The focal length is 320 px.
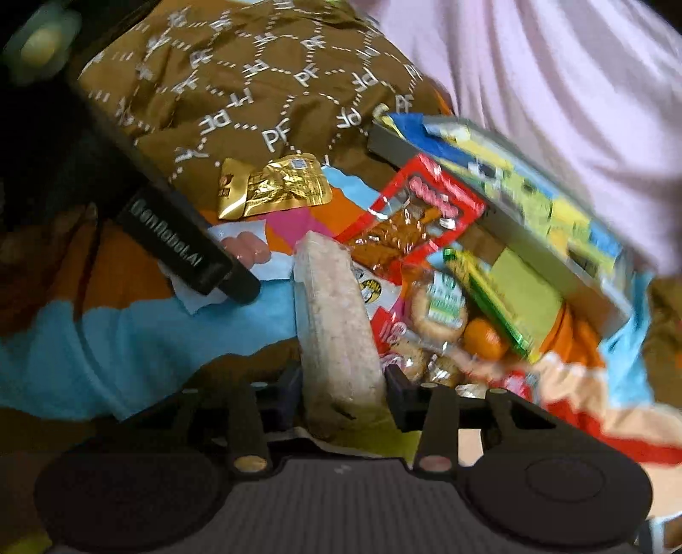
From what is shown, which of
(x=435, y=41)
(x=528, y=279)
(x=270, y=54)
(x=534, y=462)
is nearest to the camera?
(x=534, y=462)

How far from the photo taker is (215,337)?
0.505ft

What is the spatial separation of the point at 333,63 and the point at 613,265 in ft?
1.558

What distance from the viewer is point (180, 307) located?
161mm

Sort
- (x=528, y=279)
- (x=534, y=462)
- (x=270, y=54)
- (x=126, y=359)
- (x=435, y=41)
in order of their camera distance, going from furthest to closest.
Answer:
(x=435, y=41) > (x=270, y=54) > (x=528, y=279) > (x=126, y=359) > (x=534, y=462)

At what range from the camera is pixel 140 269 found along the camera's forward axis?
0.523 ft

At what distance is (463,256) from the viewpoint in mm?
227

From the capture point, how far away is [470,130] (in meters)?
0.451

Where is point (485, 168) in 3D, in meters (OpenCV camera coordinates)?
(0.206, -0.187, 0.399)

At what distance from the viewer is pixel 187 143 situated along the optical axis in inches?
9.77

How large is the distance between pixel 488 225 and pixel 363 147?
0.179 metres

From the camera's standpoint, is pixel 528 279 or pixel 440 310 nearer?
pixel 440 310

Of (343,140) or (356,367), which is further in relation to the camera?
(343,140)

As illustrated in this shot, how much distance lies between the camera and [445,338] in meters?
0.217

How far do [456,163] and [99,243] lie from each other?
0.408 meters

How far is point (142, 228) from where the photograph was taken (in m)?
0.084

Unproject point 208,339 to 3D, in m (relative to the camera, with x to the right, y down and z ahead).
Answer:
(-0.069, 0.021, 0.151)

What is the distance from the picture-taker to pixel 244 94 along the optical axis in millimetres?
298

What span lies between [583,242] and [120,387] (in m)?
0.508

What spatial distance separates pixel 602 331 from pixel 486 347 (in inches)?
5.59

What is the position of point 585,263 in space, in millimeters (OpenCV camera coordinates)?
(253, -36, 260)

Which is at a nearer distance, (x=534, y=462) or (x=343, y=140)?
(x=534, y=462)

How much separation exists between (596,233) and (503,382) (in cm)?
34.5
